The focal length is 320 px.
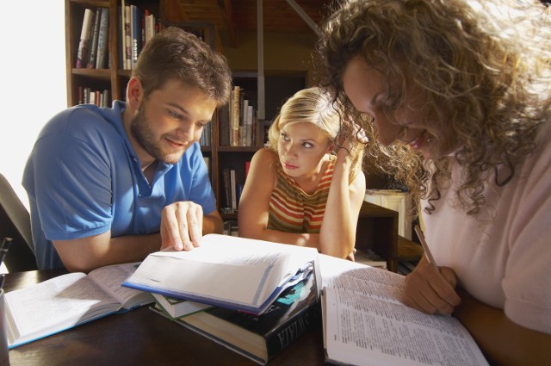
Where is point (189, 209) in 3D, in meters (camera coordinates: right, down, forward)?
(-0.22, 0.07, 0.82)

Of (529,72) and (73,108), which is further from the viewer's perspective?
(73,108)

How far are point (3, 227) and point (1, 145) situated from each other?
3.48ft

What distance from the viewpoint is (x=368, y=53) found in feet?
1.91

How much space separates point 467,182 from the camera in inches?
23.4

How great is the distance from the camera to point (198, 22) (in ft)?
5.91

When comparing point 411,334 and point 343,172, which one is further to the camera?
point 343,172

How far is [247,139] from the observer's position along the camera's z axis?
6.82 feet

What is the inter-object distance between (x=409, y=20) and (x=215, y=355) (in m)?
0.59

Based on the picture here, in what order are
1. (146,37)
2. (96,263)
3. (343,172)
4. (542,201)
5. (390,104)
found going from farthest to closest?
1. (146,37)
2. (343,172)
3. (96,263)
4. (390,104)
5. (542,201)

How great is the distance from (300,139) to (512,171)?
77cm

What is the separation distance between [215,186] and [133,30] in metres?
0.98

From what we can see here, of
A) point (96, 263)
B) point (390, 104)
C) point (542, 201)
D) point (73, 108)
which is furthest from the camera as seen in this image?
point (73, 108)

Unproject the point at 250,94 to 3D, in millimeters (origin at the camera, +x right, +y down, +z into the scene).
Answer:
(-184, -642, 2346)

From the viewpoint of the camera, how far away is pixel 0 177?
982 mm

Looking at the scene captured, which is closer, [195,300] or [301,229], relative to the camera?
[195,300]

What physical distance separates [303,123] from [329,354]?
907 mm

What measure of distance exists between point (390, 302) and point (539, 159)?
33 cm

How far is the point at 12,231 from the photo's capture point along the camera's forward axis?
3.14 feet

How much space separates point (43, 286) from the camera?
0.64 metres

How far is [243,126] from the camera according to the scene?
2064 mm

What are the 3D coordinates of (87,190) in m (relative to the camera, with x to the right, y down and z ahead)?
(-0.50, 0.02, 0.87)

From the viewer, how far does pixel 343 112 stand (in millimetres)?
904
